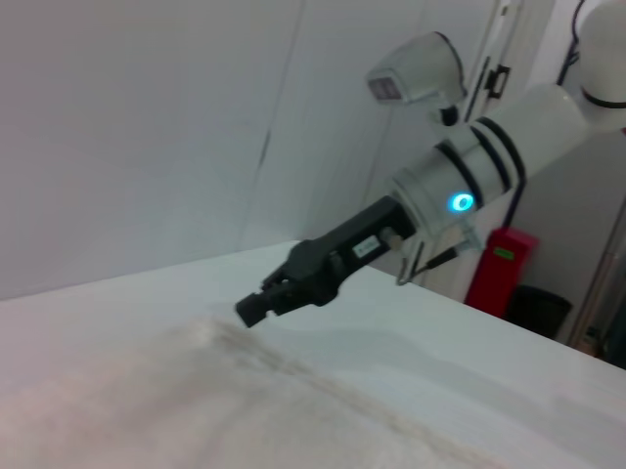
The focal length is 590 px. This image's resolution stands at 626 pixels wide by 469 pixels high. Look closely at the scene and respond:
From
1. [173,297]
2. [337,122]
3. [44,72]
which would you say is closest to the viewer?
[44,72]

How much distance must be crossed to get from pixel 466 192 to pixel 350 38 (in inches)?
17.45

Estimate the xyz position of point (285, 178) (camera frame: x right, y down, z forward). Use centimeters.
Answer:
(-2.9, -7.9, 80.0)

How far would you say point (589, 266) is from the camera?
3.06m

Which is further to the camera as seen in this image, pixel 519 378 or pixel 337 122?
pixel 337 122

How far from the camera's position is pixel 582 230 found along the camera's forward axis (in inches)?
120.41

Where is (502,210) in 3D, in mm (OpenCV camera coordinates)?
(992, -133, 3036)

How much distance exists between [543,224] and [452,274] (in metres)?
0.83

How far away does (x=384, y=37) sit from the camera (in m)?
0.91

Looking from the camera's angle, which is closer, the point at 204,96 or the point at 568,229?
the point at 204,96

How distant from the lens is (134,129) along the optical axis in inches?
20.69

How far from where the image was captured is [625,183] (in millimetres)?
2951

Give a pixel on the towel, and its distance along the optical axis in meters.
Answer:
(215, 392), 0.418 meters

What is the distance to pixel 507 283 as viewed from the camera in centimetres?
295.7

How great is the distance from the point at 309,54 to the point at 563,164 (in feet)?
8.81

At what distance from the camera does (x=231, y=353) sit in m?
0.48

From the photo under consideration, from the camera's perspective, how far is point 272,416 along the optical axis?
0.41 metres

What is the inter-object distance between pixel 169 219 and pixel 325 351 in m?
0.21
